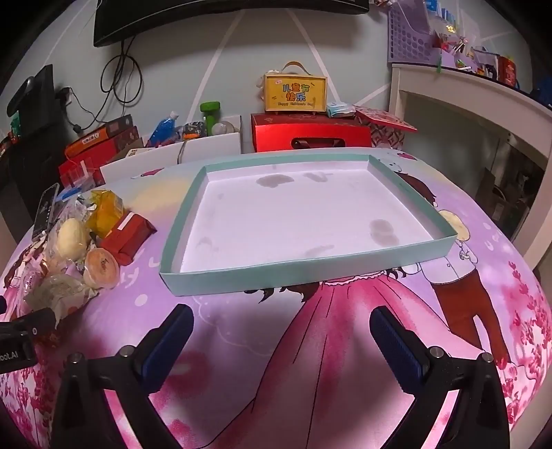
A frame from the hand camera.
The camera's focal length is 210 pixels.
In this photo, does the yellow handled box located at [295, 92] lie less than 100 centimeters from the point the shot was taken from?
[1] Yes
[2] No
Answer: [1]
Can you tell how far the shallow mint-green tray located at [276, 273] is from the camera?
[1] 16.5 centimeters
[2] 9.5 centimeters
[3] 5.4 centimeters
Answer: [1]
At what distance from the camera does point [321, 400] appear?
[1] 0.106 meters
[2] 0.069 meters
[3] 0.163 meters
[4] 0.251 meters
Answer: [1]
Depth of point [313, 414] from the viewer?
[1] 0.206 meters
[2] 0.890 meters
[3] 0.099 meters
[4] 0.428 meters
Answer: [3]
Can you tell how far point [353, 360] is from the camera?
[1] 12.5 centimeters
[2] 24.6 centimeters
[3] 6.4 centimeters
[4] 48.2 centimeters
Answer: [1]
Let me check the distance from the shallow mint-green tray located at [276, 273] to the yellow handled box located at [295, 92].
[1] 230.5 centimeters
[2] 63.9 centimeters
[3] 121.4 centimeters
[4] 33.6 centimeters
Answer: [2]
